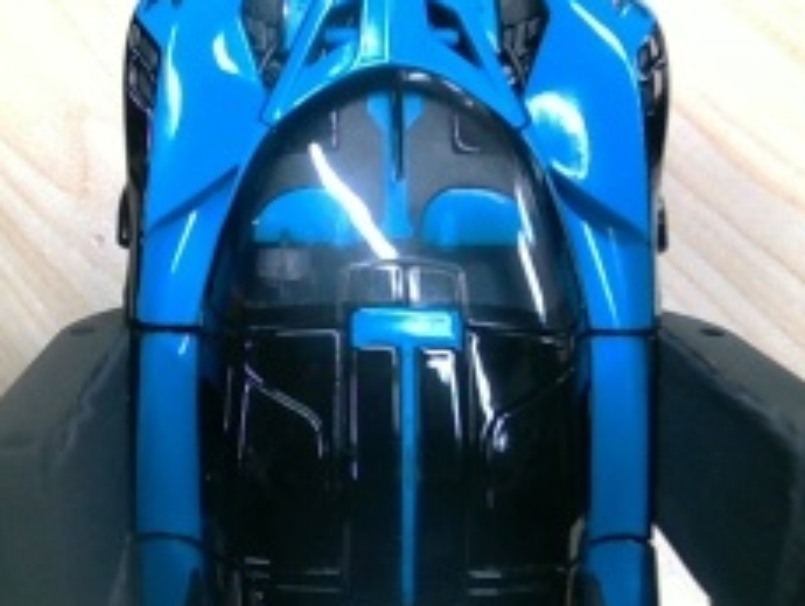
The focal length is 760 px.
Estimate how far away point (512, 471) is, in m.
0.08
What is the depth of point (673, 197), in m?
0.18
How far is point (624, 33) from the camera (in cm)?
8.3
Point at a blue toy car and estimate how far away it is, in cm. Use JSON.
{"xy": [397, 75], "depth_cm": 8.1}
